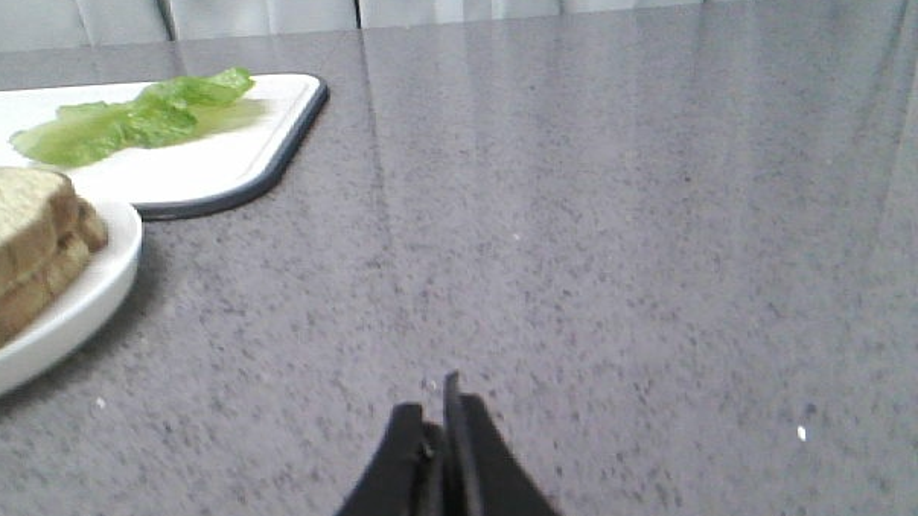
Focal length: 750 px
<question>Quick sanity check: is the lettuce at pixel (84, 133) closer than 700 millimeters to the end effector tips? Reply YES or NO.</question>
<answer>YES</answer>
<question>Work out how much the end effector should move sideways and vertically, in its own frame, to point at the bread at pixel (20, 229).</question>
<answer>161 millimeters to the left, 23 millimeters down</answer>
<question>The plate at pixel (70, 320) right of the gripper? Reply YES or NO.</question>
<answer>NO</answer>
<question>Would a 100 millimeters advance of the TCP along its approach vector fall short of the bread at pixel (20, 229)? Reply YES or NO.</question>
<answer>YES</answer>
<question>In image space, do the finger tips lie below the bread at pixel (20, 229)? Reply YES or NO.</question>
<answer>YES</answer>
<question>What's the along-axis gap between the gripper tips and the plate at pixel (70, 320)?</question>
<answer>about 145 millimeters</answer>
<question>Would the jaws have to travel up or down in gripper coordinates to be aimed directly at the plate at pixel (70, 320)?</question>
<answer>down</answer>
